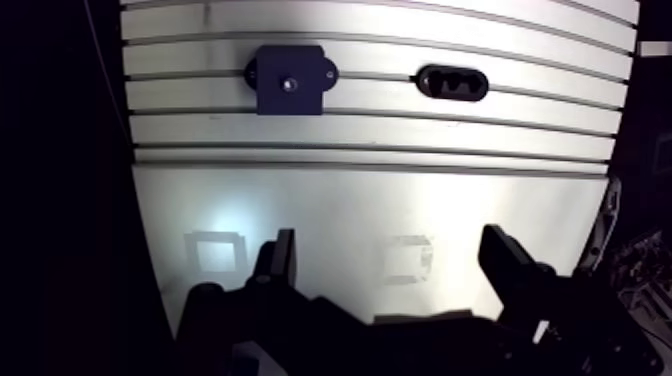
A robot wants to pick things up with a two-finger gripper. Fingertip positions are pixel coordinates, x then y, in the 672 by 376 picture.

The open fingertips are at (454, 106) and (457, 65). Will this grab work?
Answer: Yes

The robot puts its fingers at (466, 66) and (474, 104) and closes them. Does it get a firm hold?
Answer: Yes

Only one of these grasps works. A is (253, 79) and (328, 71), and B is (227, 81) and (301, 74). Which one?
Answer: A

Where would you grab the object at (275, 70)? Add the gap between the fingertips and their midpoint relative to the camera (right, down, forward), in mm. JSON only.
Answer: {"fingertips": [[252, 77], [328, 80]], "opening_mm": 90, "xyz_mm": [-36, -133, 437]}

